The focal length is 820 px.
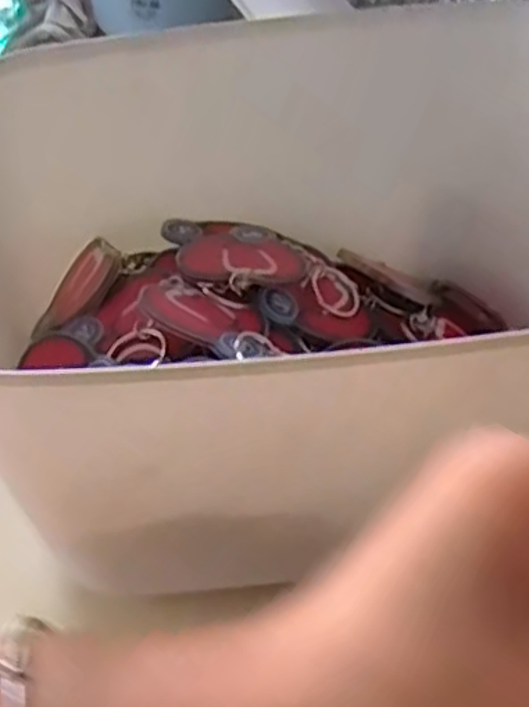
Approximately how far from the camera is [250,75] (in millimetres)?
362

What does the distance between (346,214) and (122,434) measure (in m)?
0.205

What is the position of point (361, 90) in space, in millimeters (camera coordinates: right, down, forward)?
(41, -111, 365)

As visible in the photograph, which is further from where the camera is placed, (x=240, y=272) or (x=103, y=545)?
(x=240, y=272)

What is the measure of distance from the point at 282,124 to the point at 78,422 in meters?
0.202

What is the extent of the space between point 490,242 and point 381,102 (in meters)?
0.082

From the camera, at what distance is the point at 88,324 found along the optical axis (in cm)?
32.3

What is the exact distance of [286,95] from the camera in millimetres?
368

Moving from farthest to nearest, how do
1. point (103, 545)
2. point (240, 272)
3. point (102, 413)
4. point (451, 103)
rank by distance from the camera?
1. point (451, 103)
2. point (240, 272)
3. point (103, 545)
4. point (102, 413)

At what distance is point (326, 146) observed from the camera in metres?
0.380

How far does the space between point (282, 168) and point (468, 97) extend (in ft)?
0.277

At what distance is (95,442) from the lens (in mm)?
229

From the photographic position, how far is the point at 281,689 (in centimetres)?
16.8

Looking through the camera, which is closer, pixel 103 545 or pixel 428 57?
pixel 103 545

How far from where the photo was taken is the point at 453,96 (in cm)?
36.1

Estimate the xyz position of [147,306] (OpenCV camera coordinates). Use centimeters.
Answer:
(-4.4, -1.7, 30.8)

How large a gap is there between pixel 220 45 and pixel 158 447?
196 mm

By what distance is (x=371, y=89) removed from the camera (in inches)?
14.33

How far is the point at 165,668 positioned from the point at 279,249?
0.209 meters

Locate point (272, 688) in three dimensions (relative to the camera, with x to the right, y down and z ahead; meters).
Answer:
(0.002, 0.071, 0.169)

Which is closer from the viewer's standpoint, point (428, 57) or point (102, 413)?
point (102, 413)

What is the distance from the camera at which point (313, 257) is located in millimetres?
360

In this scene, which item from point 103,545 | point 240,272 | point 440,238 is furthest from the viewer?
point 440,238
